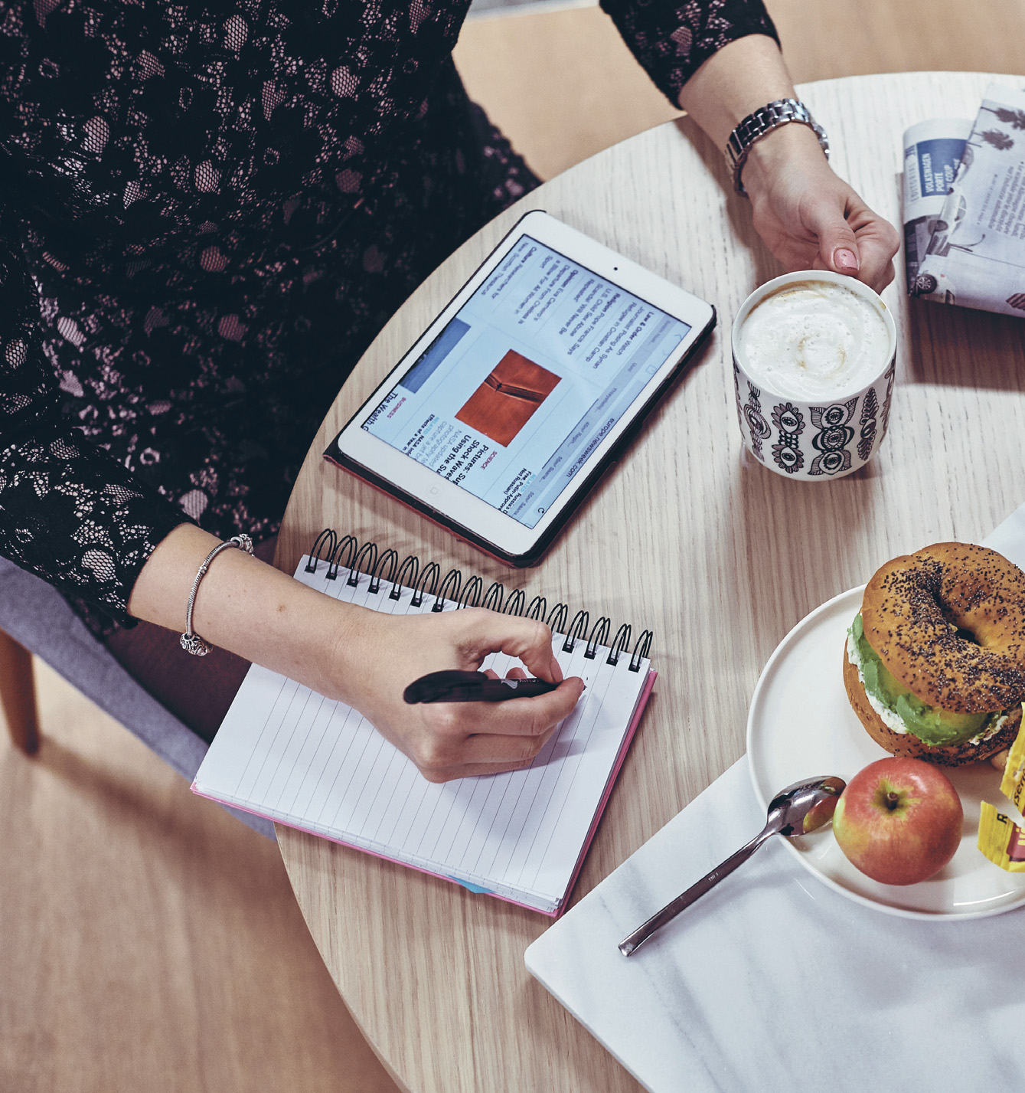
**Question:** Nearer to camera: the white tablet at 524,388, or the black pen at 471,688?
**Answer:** the black pen

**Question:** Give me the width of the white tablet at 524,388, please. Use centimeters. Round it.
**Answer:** 14 cm

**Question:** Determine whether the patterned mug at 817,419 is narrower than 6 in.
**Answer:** yes

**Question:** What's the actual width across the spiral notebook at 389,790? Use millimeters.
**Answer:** 232 mm

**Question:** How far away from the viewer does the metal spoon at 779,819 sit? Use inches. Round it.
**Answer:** 30 in

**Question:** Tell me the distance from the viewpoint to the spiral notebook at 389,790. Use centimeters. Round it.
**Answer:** 82 cm

